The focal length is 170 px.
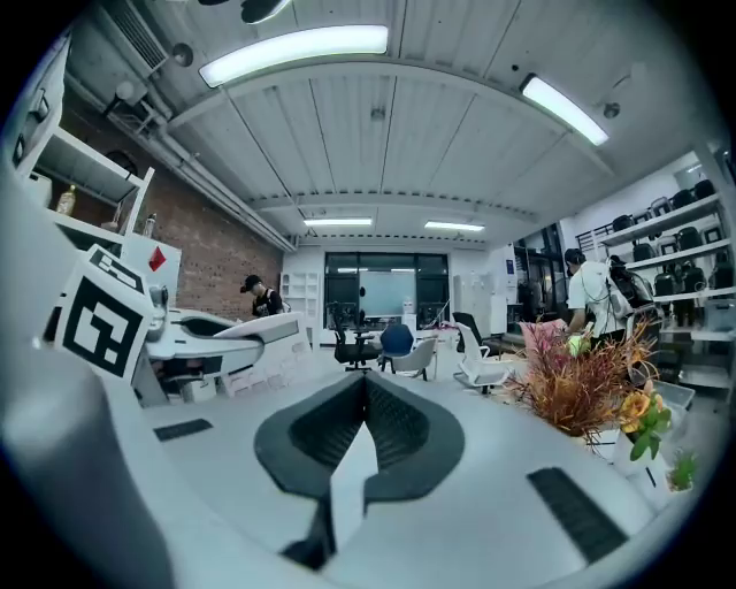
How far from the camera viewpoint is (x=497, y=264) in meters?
4.081

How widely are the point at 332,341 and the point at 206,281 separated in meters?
2.962

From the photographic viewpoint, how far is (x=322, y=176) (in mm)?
2176

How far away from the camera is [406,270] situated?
435.6cm

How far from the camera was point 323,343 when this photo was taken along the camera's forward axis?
13.537 ft

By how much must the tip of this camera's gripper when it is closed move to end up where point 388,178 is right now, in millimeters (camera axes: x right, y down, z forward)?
(298, -1620, 2133)

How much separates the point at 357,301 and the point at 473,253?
327.9cm

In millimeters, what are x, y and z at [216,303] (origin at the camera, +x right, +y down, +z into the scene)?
(-2254, 217, 2123)

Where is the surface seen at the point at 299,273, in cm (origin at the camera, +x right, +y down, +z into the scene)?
(-169.1, -38.4, 415.2)

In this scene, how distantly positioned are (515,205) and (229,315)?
17.355ft

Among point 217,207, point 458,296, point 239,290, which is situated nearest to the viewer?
point 217,207

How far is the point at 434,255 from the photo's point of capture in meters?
4.325

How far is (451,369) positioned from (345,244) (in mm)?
3566

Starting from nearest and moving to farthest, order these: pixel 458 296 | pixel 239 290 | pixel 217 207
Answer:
pixel 217 207
pixel 239 290
pixel 458 296

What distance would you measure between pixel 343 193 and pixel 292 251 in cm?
235.2

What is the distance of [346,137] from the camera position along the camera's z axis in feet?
5.064

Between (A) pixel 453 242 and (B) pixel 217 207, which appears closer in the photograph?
(B) pixel 217 207

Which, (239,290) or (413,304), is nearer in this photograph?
(239,290)

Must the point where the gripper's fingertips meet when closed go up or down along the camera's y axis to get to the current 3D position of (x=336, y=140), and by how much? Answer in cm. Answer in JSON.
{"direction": "up", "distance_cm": 170.0}

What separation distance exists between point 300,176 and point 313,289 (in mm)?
2577

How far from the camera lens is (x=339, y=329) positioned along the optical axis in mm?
2265

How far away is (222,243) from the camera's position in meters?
2.218

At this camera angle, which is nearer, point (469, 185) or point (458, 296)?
point (469, 185)

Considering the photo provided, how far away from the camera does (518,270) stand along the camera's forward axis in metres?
4.099

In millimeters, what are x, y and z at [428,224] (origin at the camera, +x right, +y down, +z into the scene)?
(1065, -1120, 2869)

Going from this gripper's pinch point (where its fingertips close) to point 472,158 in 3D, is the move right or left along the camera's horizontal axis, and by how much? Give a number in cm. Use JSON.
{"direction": "right", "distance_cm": 129.7}

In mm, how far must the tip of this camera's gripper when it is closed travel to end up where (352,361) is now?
2284
